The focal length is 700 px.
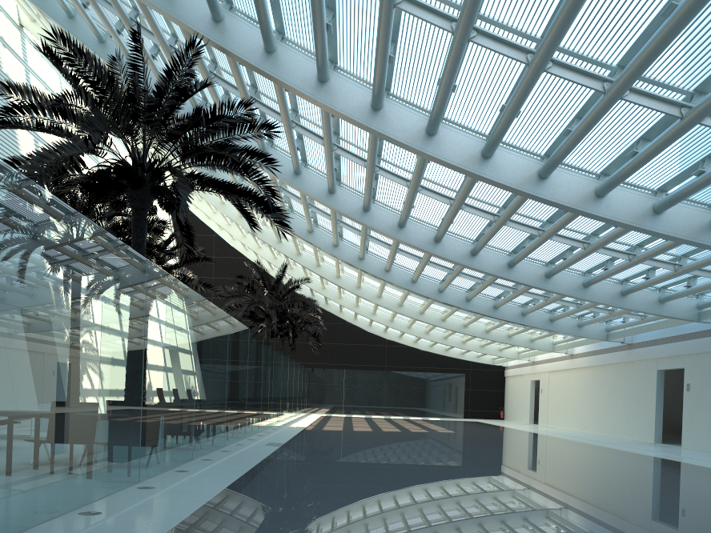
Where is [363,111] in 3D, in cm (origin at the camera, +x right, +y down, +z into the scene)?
(12, -240, 1172)

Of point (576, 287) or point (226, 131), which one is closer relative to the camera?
point (226, 131)

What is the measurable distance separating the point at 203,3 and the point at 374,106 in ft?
10.4

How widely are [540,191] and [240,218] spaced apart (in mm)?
20183

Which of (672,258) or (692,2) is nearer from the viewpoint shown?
(692,2)

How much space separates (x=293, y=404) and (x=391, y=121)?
21.0 meters

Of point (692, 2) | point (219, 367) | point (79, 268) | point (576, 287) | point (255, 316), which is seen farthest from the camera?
point (255, 316)

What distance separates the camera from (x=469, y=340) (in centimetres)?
3371

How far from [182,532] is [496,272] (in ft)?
43.3

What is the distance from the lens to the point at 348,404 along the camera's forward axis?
39.9 meters

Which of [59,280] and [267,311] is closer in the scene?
[59,280]

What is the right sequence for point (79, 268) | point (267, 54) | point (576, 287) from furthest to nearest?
point (576, 287)
point (267, 54)
point (79, 268)

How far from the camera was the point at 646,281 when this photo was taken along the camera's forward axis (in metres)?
16.0

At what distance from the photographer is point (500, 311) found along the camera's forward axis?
23.4 metres

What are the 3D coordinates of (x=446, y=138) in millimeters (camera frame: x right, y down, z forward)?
(1443, -1991, 11658)

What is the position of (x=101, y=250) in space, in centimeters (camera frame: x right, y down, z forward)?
(-245, -15, 686)

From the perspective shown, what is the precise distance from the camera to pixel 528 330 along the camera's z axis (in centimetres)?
2920

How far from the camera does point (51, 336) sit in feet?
18.6

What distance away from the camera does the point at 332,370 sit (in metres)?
40.2

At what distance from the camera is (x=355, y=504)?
23.4 feet

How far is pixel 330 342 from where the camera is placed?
41.9 m

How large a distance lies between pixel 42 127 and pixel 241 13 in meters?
3.68

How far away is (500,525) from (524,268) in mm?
11848
